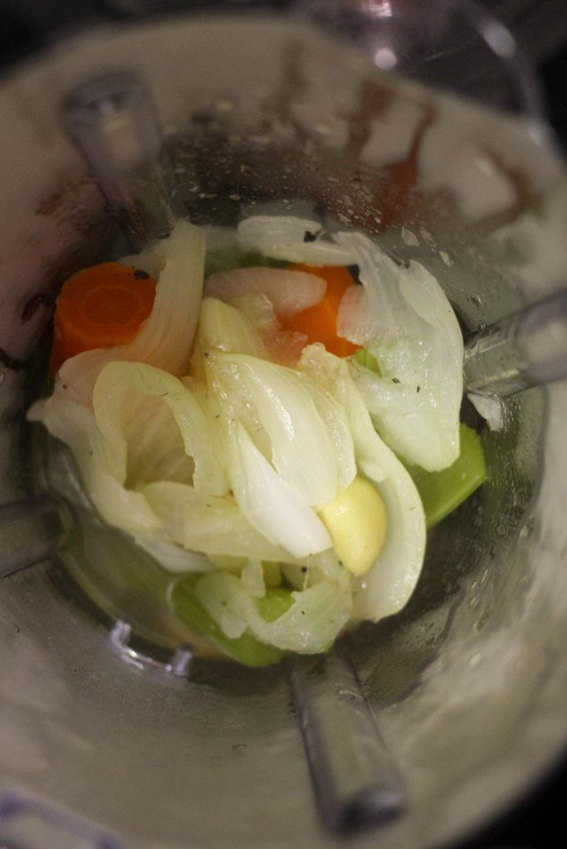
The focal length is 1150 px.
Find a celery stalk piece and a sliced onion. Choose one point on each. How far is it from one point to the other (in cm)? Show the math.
Celery stalk piece: at (216, 633), depth ≈ 26.5 cm
Sliced onion: at (271, 286), depth ≈ 26.4 cm
Gap in the image plane ≈ 8.1 cm
Depth gap = 26.5 − 26.4 = 0.1 cm
Total distance = √(gap in the image plane² + depth gap²) = √(8.1² + 0.1²) = 8.1 cm
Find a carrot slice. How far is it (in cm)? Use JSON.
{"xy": [100, 309], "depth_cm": 25.5}
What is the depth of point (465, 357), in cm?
24.5
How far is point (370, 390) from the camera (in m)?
0.26
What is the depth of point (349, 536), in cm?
25.0
